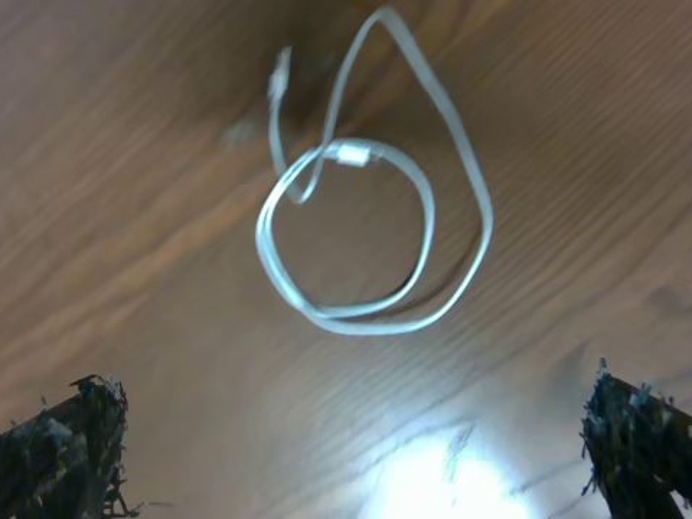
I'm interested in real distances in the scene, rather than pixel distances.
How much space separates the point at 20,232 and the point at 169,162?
4.49 inches

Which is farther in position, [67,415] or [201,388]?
[201,388]

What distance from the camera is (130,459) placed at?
0.300 m

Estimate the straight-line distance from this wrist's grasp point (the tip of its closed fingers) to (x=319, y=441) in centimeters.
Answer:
20.6

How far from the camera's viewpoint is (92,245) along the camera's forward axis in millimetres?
302

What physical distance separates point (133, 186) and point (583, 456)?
31.8 cm

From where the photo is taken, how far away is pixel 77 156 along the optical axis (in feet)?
0.993

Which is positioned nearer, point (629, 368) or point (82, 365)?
point (629, 368)

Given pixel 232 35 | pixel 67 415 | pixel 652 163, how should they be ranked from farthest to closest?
pixel 232 35 > pixel 652 163 > pixel 67 415

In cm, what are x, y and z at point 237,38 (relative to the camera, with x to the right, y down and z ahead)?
(-6.8, -13.8, 29.0)

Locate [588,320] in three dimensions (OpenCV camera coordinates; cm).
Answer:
(13.9, 3.5, 26.7)

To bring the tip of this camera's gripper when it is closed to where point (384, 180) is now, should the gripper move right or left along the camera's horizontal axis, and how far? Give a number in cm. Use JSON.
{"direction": "right", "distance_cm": 2.4}

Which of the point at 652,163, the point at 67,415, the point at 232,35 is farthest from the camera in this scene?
the point at 232,35

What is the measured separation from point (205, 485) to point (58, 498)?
238 millimetres

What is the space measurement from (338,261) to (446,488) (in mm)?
149

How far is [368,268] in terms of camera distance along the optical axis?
281mm

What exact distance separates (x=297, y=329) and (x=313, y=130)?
0.399 ft

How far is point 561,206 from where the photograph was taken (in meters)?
0.268

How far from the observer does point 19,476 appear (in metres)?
0.068

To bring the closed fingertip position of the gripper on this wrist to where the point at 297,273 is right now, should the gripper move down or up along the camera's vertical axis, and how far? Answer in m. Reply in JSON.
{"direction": "up", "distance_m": 0.026}

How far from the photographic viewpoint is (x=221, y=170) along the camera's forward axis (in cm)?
29.1

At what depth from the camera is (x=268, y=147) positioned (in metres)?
0.288

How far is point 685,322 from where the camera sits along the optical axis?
26.1 centimetres

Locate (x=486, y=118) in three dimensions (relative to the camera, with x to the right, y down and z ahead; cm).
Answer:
(8.2, -8.2, 27.3)

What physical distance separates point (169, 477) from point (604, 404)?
0.286 meters

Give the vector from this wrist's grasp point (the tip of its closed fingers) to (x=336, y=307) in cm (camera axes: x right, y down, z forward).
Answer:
(-0.5, -0.5, 18.9)

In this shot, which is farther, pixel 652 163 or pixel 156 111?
pixel 156 111
